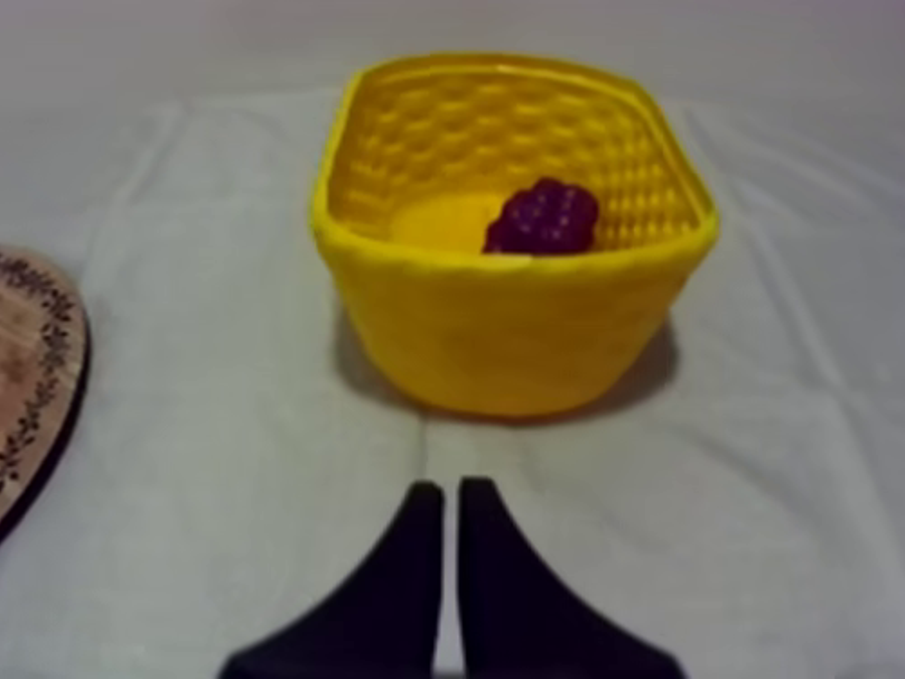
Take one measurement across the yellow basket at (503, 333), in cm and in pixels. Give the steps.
Physical size ≈ 16.0 cm
Edge pixels: (313, 211), (699, 259)
Size in pixels = sqrt((699 - 313)^2 + (259 - 211)^2) = 389 px
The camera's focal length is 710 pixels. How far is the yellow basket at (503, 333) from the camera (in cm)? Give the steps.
Distance from the camera = focal length * physical size / size in pixels = 710 * 16.0 / 389 = 29.2 cm
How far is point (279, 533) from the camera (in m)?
0.29
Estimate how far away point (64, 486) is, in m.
0.30
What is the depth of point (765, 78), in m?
0.62
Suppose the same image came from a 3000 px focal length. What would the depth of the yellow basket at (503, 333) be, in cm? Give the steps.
Distance from the camera = focal length * physical size / size in pixels = 3000 * 16.0 / 389 = 123.4 cm
